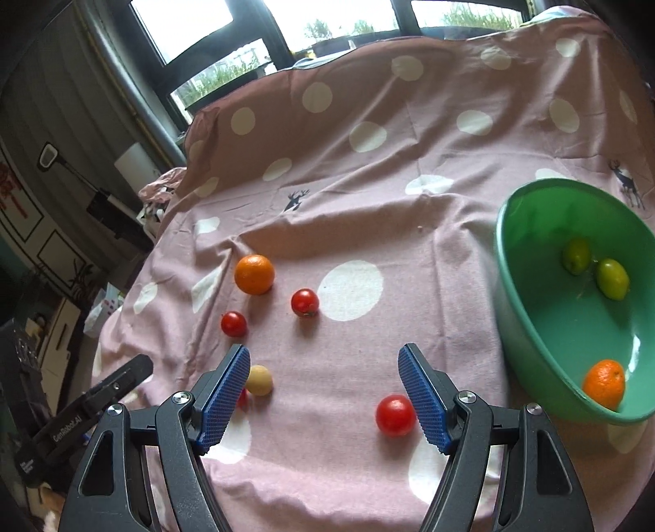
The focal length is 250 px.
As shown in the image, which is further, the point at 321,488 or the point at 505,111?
the point at 505,111

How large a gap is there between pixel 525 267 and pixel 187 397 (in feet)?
0.846

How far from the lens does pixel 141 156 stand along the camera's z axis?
0.804 m

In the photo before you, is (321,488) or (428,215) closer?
(321,488)

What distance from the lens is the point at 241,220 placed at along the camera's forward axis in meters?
0.408

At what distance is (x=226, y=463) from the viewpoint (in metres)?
0.165

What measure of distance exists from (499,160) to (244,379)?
414 millimetres

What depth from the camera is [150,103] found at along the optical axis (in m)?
0.796

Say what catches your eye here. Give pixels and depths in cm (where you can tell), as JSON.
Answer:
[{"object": "green bowl", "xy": [504, 262], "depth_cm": 11.8}, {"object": "tomato", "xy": [395, 414], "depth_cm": 14.4}, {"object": "orange", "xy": [604, 384]}]

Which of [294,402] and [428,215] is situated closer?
[294,402]

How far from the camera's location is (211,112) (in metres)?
0.486

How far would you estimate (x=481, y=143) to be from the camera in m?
0.309

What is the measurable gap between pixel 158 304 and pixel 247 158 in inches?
14.80

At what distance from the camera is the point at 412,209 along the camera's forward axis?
24.9 centimetres

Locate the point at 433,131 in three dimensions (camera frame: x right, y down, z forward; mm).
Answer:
(179, -250, 343)

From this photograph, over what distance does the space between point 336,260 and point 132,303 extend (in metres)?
0.409

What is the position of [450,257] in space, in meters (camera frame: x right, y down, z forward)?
(0.108, -0.021, 0.201)

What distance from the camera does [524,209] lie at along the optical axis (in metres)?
0.159
